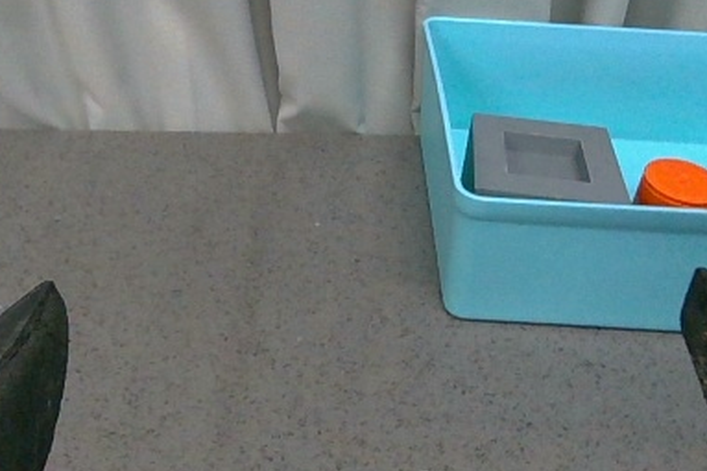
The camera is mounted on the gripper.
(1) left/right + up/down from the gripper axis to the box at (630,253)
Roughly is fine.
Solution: 0.18 metres right; 0.18 metres down.
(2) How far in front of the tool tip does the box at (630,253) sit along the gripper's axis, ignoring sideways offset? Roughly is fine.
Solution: Around 0.25 metres.
